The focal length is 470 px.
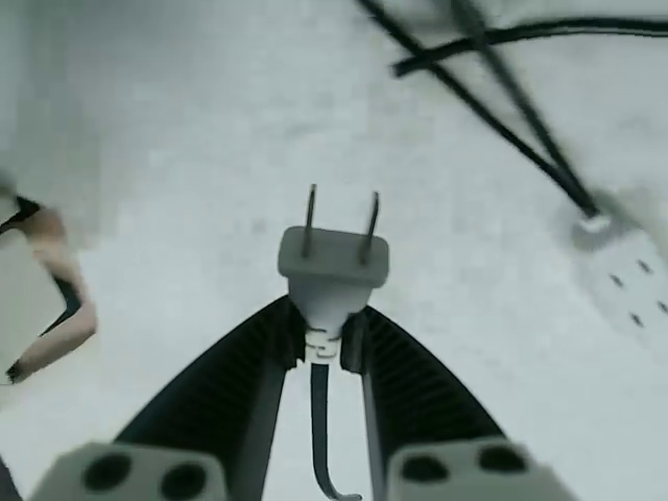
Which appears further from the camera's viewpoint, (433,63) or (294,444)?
(294,444)

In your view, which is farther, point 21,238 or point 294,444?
point 294,444

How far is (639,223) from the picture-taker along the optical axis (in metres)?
0.230

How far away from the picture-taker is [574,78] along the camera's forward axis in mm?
197

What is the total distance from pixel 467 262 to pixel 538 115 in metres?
0.075

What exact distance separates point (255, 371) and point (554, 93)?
0.565 feet

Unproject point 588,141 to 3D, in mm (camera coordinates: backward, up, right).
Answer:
(-209, 45, 114)

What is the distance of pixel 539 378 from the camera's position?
27.2 cm

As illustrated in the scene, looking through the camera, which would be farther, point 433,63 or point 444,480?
point 433,63

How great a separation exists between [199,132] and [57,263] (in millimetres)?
95

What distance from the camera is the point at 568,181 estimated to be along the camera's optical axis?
0.212 m

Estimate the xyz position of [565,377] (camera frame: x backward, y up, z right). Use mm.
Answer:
(-273, -77, 136)

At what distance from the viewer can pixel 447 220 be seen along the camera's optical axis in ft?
0.742

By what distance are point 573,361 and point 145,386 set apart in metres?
0.238

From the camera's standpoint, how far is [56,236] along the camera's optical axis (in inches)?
8.59

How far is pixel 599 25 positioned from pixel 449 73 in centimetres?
5.9

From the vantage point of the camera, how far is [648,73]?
197 mm

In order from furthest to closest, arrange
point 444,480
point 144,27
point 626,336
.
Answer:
point 626,336, point 144,27, point 444,480

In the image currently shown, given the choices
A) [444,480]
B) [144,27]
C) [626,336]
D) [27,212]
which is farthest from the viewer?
[626,336]

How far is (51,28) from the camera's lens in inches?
7.17

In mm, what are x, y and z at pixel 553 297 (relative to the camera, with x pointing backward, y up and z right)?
(-249, -29, 118)

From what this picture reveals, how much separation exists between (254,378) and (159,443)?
24 mm

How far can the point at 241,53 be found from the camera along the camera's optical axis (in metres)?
0.190
